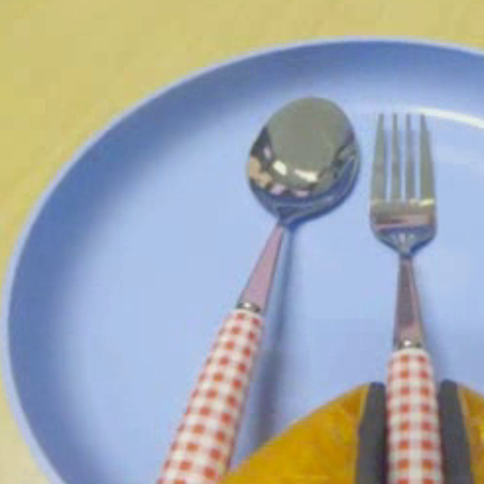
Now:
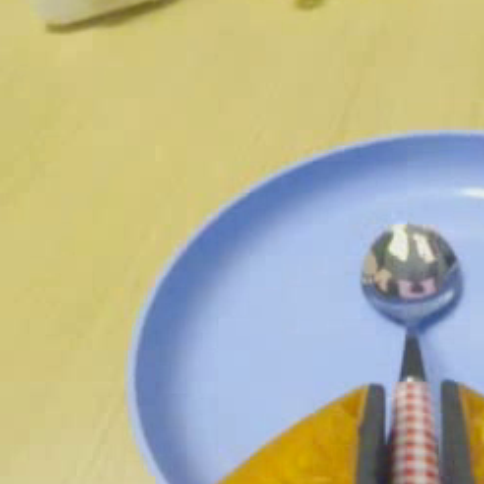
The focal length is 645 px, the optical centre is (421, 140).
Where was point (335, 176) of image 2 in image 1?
[295, 70]
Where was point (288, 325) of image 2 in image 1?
[205, 237]
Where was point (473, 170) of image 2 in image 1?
[454, 89]
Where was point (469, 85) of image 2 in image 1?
[465, 7]
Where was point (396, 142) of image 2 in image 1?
[370, 47]
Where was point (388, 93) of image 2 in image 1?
[375, 3]
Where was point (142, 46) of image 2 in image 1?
out of view
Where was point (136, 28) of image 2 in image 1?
out of view
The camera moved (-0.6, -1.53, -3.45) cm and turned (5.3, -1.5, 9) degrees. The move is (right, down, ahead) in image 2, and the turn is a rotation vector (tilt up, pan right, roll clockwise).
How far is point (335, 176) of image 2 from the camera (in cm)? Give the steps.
Same point in image 1: (295, 70)
Lens distortion: too large to triangulate
Estimated depth: about 26.5 cm
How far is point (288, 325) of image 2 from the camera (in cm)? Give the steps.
Same point in image 1: (205, 237)
Lens distortion: too large to triangulate
Estimated depth: about 22.2 cm
